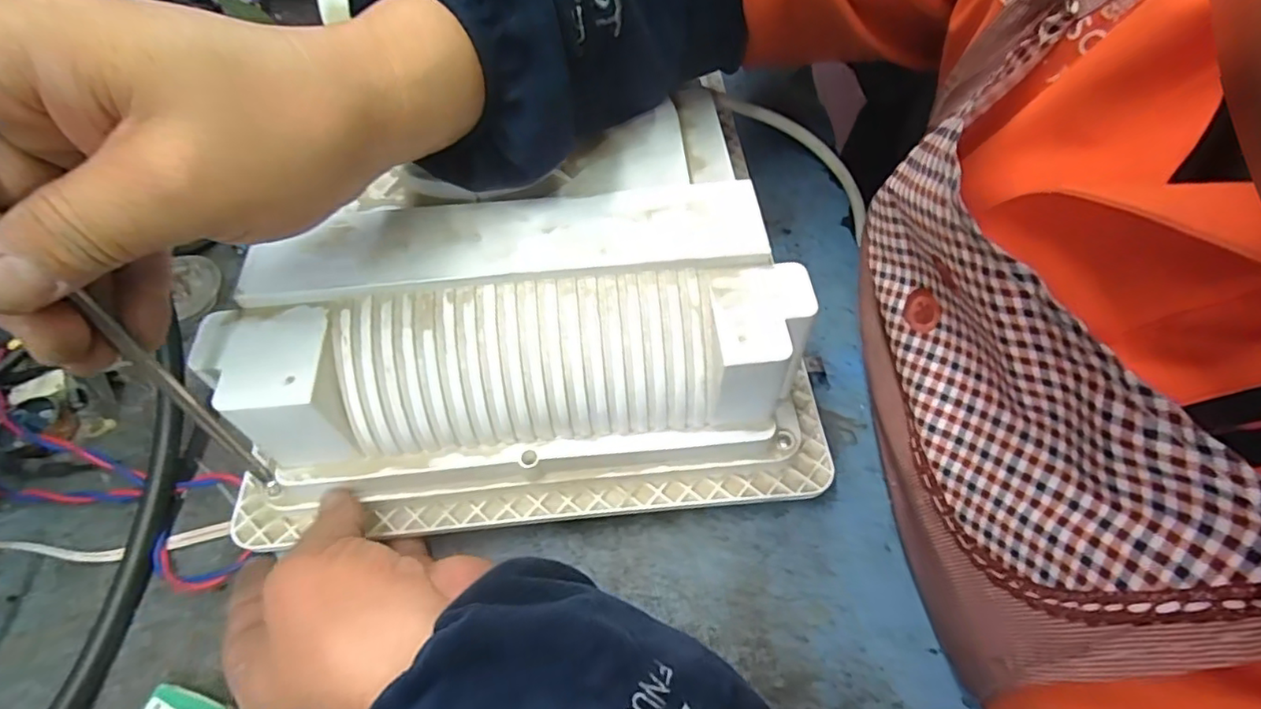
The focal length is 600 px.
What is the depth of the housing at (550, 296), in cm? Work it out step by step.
Opposite edges: (189, 349), (814, 288)
Real size ≈ 32.5 cm
Apparent size = √((814 - 189)² + (349 - 288)²) = 628 px
Distance = focal length · real size / apparent size = 600 · 32.5 / 628 = 31.1 cm
